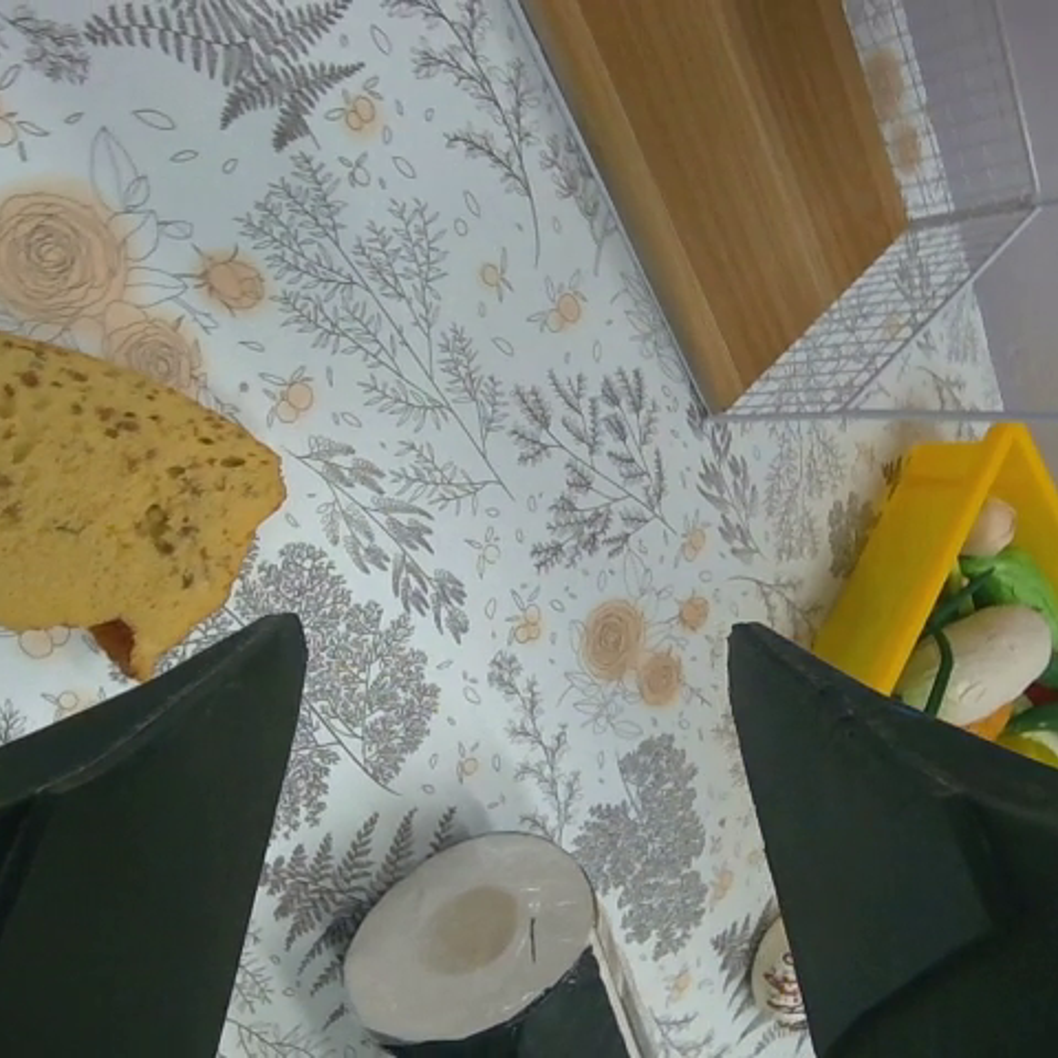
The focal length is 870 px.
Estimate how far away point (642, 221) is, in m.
0.387
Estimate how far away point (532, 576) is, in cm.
38.8
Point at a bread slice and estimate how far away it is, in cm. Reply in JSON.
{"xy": [45, 486], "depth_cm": 25.2}
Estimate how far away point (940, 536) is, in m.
0.481
